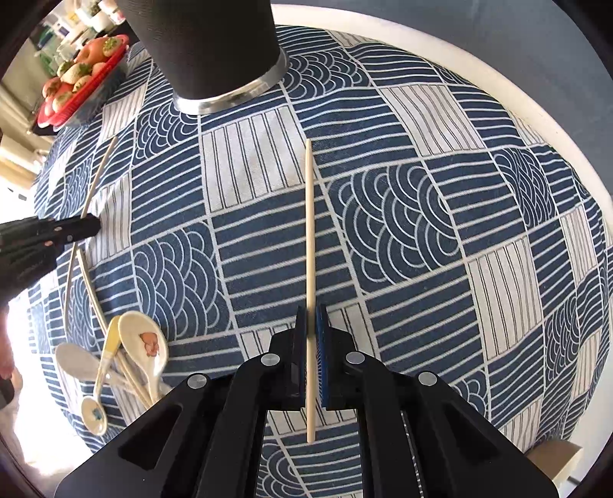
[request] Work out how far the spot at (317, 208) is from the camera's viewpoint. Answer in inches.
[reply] The depth is 5.4 in.
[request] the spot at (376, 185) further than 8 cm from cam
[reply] yes
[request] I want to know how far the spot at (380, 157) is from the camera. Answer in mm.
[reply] Roughly 140 mm from the viewpoint.
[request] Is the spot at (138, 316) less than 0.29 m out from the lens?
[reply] yes
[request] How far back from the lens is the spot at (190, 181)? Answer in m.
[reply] About 0.148 m from the camera.
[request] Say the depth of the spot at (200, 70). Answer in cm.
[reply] About 12.1 cm from the camera.
